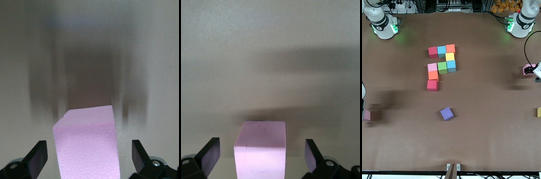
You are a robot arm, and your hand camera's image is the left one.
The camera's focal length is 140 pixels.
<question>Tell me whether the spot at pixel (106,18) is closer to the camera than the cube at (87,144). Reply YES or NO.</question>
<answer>NO.</answer>
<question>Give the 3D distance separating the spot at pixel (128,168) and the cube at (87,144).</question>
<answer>They're about 0.11 meters apart.</answer>
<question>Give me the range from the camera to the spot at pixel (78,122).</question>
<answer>0.14 meters or so.</answer>
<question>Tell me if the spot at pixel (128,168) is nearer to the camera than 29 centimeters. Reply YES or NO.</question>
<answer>YES.</answer>
